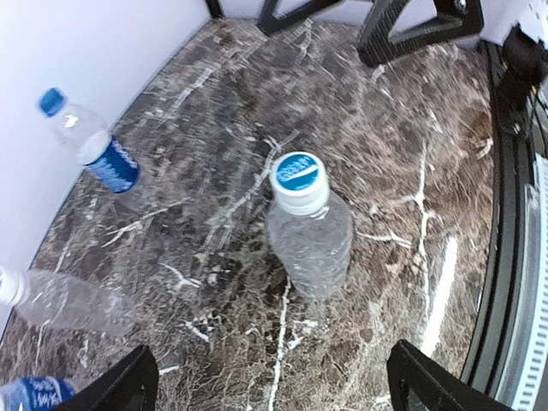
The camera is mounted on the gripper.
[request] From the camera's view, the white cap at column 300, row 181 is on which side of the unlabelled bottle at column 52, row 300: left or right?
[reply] Right.
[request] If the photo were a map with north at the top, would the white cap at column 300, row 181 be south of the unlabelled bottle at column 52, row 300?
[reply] No.
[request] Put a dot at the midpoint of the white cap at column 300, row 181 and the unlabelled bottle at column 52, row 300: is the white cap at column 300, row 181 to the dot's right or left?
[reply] Right.
